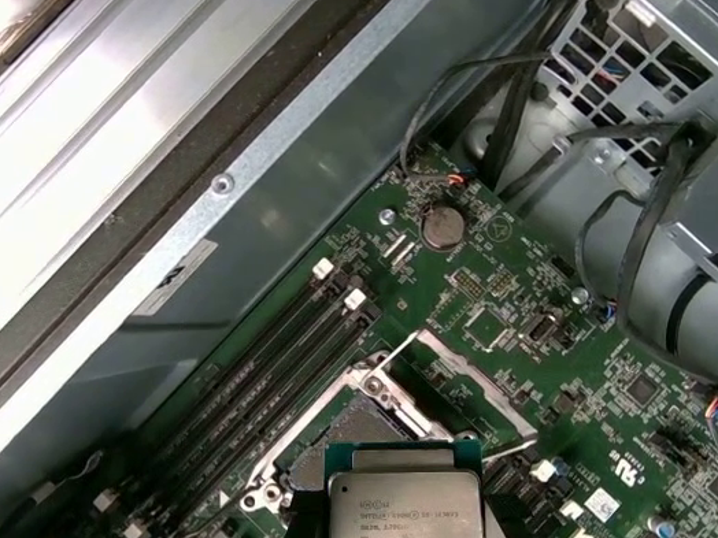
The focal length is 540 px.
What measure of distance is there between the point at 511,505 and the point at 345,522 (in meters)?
0.043

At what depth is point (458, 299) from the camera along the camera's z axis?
0.863 feet

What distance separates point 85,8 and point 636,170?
1.018ft

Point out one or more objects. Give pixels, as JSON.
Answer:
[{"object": "cpu cover", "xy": [477, 385]}]

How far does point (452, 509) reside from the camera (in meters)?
0.142

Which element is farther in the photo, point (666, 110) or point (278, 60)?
point (666, 110)

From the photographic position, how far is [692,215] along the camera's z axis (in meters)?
0.180

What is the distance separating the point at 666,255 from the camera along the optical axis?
0.883 feet

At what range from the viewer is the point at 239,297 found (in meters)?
0.238

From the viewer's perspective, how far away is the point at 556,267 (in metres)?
0.261

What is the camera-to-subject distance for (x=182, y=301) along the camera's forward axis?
0.182 metres

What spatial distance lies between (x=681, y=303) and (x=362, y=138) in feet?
0.586

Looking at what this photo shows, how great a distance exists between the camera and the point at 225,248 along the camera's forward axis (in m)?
0.175

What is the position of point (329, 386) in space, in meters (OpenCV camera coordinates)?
(-0.014, 0.057, 0.260)

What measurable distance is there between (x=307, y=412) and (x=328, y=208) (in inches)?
3.86

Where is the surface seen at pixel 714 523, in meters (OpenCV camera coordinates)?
(0.167, 0.120, 0.247)

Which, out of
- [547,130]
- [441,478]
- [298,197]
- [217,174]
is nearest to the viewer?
[217,174]

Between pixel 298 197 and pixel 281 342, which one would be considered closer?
pixel 298 197
